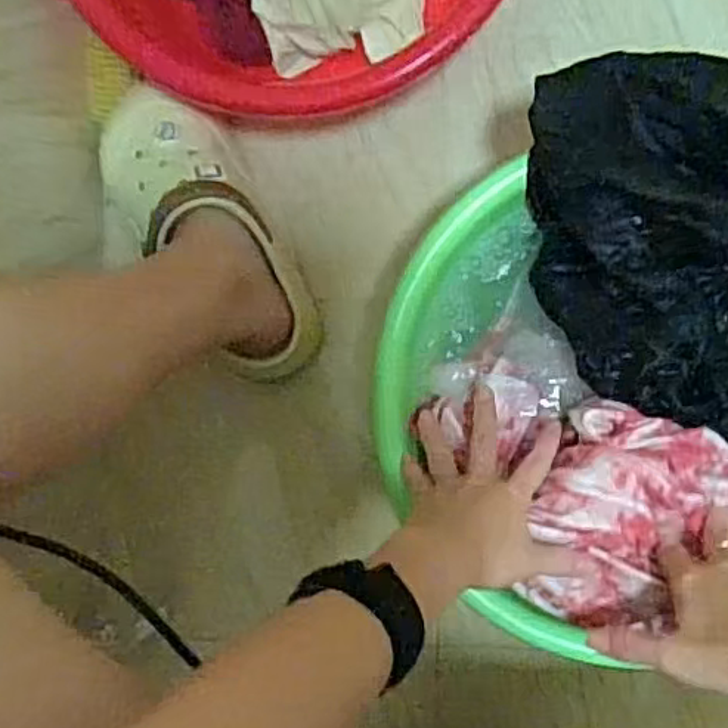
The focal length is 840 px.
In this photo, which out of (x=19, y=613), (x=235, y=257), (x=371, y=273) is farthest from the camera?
(x=371, y=273)

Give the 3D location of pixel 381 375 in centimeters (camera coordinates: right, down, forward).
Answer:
(1.3, 0.9, 58.8)

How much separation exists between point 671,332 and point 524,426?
0.401ft

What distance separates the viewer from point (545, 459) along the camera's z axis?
0.548 m

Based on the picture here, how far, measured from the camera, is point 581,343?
0.567 metres

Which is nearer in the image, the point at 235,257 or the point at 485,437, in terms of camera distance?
the point at 485,437

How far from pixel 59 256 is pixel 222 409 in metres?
0.173

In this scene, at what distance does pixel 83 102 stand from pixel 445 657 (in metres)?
0.551

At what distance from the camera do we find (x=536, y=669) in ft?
2.331

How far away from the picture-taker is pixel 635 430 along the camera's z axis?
538 mm

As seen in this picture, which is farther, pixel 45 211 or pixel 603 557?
pixel 45 211

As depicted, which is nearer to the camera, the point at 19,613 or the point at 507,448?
the point at 19,613

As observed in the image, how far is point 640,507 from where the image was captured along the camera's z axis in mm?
516

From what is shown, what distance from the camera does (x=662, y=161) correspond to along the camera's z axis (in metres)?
0.541

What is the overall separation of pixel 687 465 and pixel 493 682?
306 mm

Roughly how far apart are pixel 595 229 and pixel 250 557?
370 millimetres

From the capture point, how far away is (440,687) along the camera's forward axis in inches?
28.23

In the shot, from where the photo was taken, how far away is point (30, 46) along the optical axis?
25.80 inches

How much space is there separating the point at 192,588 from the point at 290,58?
16.73 inches

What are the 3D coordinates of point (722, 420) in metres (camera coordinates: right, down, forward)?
(0.238, 0.037, 0.533)

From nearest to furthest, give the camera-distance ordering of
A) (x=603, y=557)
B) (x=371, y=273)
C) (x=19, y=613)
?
1. (x=19, y=613)
2. (x=603, y=557)
3. (x=371, y=273)

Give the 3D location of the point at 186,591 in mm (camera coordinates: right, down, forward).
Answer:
(-133, 173, 641)

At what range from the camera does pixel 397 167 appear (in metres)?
0.725
